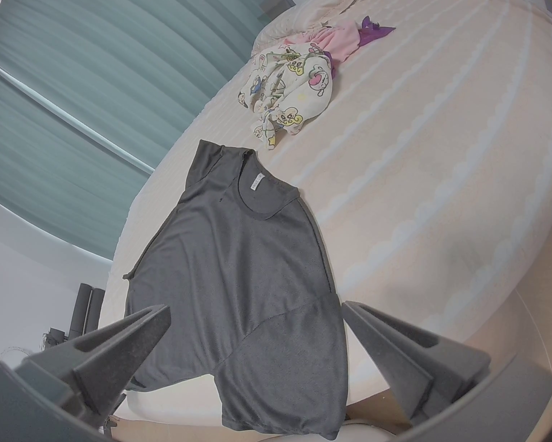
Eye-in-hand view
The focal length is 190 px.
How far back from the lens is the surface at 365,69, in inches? Approximately 10.9 inches.
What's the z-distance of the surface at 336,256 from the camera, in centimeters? Approximately 18.8 centimeters.
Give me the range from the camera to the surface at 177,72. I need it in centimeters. Approximately 107.0 centimeters.
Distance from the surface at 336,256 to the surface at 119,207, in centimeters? Approximately 222.3 centimeters.
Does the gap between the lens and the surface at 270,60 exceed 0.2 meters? Yes.
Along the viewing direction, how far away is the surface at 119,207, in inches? Approximately 62.2 inches.
